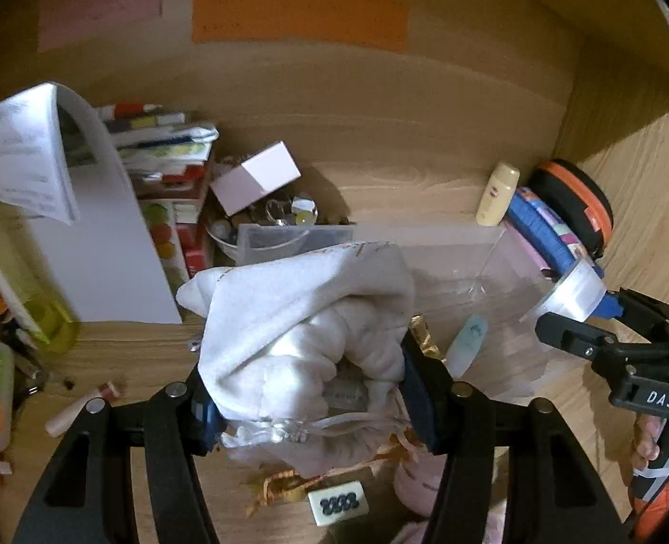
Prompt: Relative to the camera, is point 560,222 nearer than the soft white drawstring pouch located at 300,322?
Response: no

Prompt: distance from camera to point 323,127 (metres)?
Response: roughly 0.277 m

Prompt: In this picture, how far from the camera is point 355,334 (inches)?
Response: roughly 3.4 in

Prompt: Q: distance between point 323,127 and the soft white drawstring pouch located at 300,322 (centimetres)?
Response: roughly 25.5 cm

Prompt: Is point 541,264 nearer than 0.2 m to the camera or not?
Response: no

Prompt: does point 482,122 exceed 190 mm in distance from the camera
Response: yes

